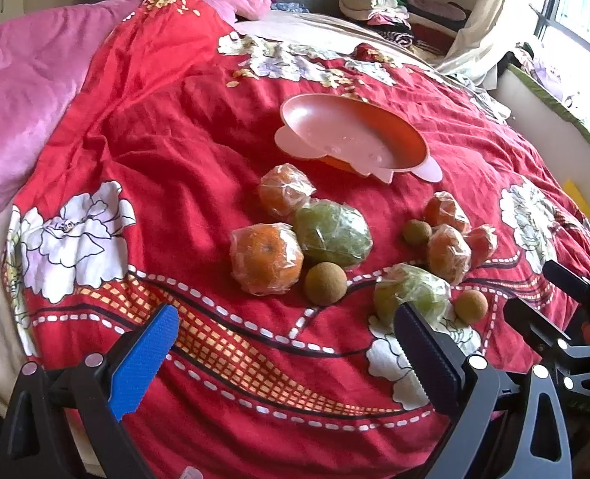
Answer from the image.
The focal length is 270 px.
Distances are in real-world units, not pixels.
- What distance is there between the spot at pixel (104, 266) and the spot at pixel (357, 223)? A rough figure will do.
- 17 cm
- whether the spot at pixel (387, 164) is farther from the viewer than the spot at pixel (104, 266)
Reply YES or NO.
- YES
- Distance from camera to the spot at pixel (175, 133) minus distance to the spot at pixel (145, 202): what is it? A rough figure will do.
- 6 cm
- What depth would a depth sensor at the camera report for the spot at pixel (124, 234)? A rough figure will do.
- 15 cm
